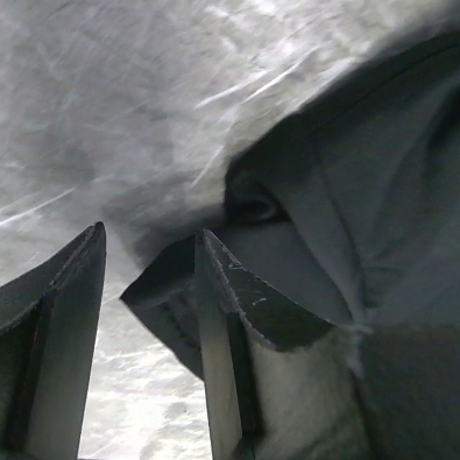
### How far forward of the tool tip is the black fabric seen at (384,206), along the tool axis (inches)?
About 0.6 inches, forward only.

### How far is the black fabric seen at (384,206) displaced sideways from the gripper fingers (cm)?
From here, 8.2 centimeters right.

